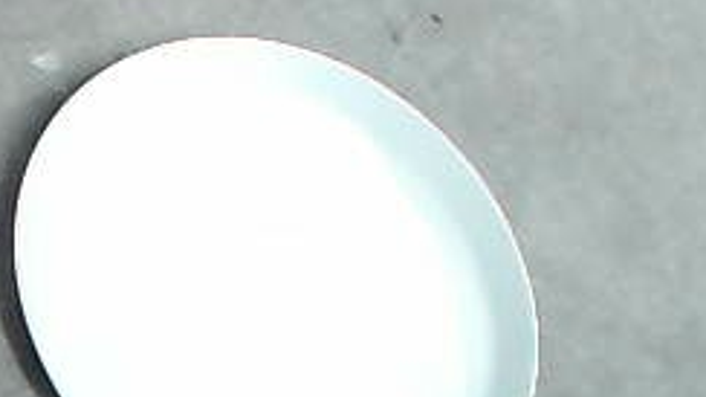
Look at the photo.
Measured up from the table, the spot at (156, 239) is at 0 centimetres.
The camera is 37 centimetres above the table.
